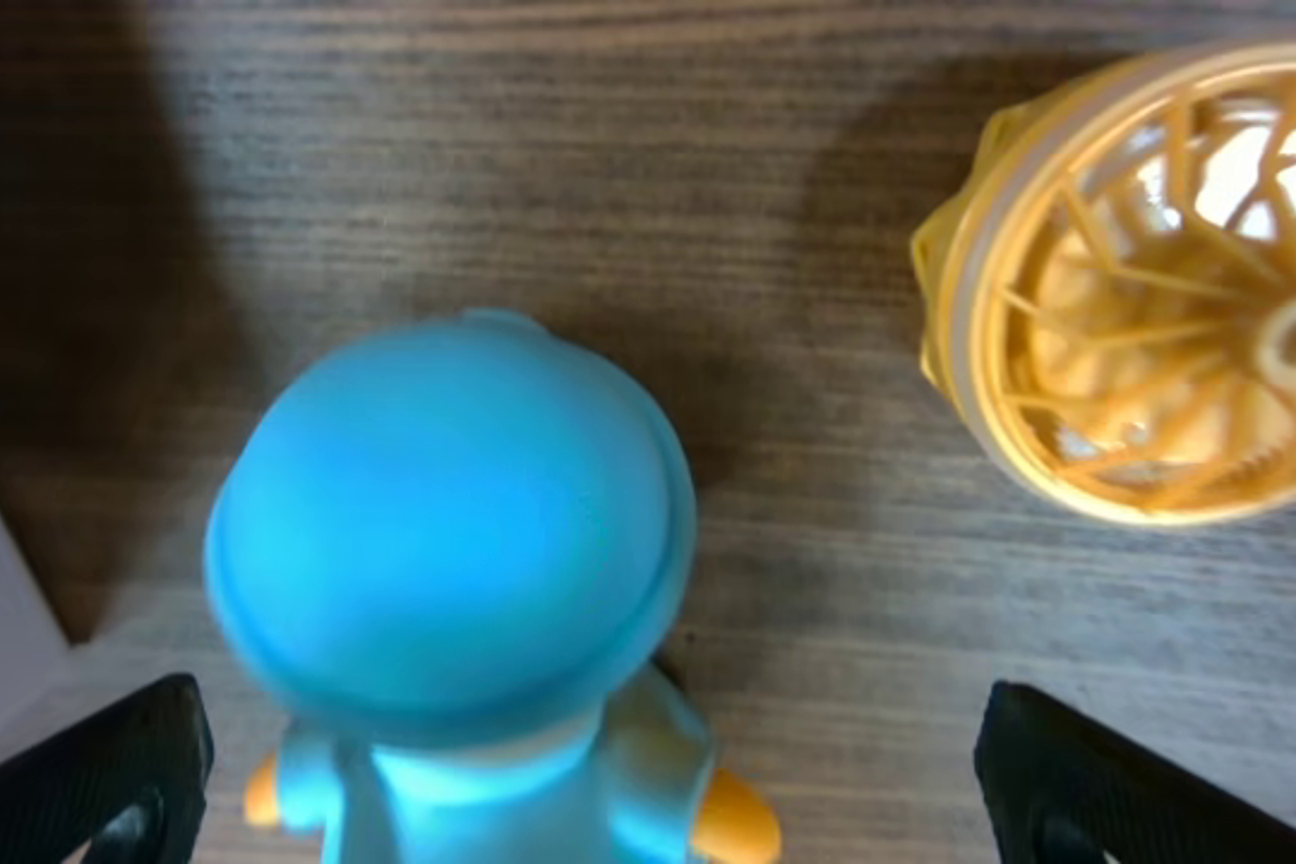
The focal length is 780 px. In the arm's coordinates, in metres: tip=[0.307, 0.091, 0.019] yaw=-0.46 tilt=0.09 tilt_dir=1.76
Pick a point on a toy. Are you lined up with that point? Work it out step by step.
Toy: at (454, 526)
Going straight down, the gripper lands at: (599, 700)
Error right in the image ~ -0.012 m
Error up in the image ~ 0.032 m
Image right, in the arm's axes = (cos(yaw), sin(yaw)) = (cos(-0.46), sin(-0.46)) = (0.896, -0.444)
Image up, in the arm's axes = (-sin(yaw), cos(yaw)) = (0.444, 0.896)
Move = error right * image right + error up * image up = -0.012 * (0.896, -0.444) + 0.032 * (0.444, 0.896) = (0.003, 0.034) m
Goal = tip + move = (0.307, 0.091) + (0.003, 0.034) = (0.310, 0.125) m
Distance to move = sqrt(0.003**2 + 0.034**2) = 0.034 m
Lined up (within 0.02 m)? 0.034 >= 0.02, so no
